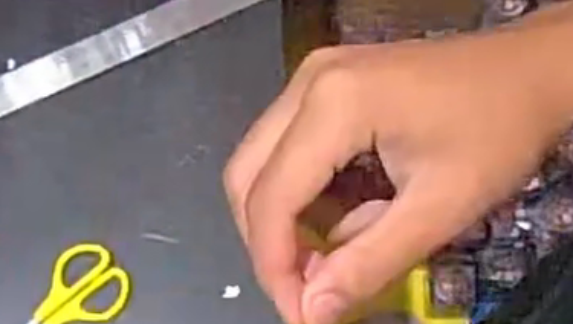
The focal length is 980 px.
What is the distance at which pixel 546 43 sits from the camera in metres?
0.356

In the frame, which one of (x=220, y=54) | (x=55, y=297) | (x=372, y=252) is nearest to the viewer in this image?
(x=372, y=252)

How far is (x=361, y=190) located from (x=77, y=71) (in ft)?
1.219

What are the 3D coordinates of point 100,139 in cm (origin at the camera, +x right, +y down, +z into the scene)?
(-13.1, -1.6, 68.4)

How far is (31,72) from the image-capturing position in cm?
70.2

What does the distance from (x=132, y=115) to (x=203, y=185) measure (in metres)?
0.078

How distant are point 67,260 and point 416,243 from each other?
0.363 meters

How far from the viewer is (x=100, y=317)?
2.107 ft

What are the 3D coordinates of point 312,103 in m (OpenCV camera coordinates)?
(0.009, -0.020, 0.334)

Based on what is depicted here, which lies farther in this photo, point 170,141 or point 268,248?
point 170,141

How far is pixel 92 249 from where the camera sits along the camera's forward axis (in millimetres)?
649

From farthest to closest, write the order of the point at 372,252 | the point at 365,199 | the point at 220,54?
the point at 220,54 > the point at 365,199 > the point at 372,252

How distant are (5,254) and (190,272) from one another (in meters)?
0.130

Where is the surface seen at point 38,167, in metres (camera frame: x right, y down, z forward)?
(-0.173, 0.004, 0.678)

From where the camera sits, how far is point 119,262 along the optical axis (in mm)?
652

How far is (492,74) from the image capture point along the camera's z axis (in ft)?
1.133

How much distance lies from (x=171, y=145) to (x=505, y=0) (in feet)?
2.310

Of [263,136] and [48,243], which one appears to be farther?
[48,243]

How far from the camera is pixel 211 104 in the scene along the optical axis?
0.694m

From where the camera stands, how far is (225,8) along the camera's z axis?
726 mm

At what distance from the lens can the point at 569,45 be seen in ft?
1.172

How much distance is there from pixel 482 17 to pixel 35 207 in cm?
75.0

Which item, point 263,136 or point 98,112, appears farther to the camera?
point 98,112
